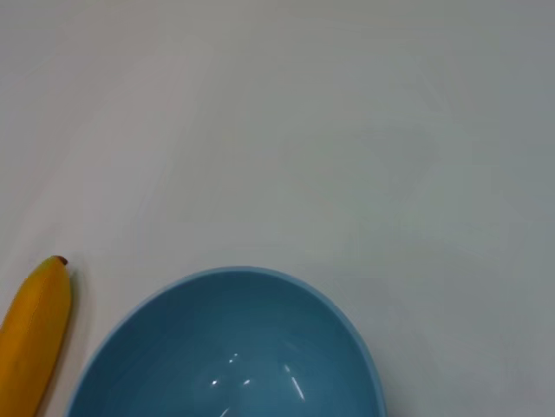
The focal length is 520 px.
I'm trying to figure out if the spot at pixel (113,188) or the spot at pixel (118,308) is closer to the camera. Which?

spot at pixel (118,308)

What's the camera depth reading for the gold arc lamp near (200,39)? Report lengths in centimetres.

no gold arc lamp in this image

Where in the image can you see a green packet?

green packet not visible

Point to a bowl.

(234,347)

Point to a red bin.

can't see any red bin

